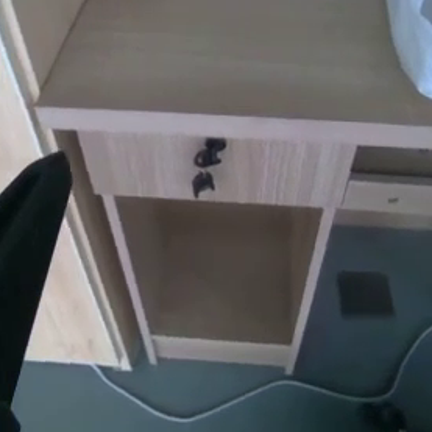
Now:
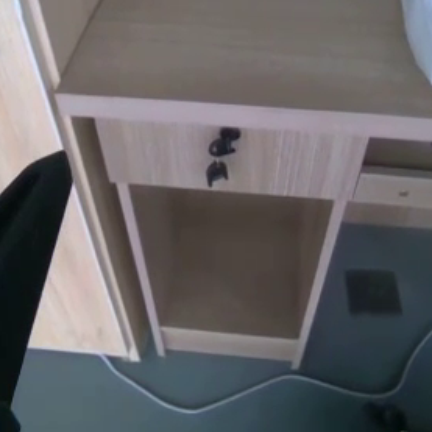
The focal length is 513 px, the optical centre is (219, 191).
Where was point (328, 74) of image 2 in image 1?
[314, 81]
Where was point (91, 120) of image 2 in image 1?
[73, 133]
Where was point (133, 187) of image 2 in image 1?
[118, 199]
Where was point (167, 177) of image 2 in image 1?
[153, 188]
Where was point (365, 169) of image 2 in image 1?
[354, 176]
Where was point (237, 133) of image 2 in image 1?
[223, 143]
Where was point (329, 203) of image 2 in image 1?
[318, 211]
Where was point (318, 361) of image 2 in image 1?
[312, 365]
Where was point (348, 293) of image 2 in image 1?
[340, 297]
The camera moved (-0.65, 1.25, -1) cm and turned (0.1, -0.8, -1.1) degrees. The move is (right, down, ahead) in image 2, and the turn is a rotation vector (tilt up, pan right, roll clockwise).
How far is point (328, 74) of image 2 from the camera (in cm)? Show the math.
Match in image 1: (314, 81)
Lens distortion: small
Without the rotation = (314, 81) rotated by (-0.1, 0.8, 1.1) degrees = (323, 84)
Shift in y = 84 − 74 = 10 px
Pixels from centre = 84 − 191 = -107 px
Depth = (focal length × move down − pixels from centre × move ahead) / shift = (513 × 1.25 − (-107) × (-1)) / 10 = (641.25 − 107) / 10 = 534.25 / 10 = 53.4 cm
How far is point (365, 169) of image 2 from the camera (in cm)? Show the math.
Match in image 1: (354, 176)
Lens distortion: small
Without the rotation = (354, 176) rotated by (-0.1, 0.8, 1.1) degrees = (362, 180)
Shift in y = 180 − 169 = 11 px
Pixels from centre = 180 − 191 = -11 px
Depth = (focal length × move down − pixels from centre × move ahead) / shift = (513 × 1.25 − (-11) × (-1)) / 11 = (641.25 − 11) / 11 = 630.25 / 11 = 57.3 cm
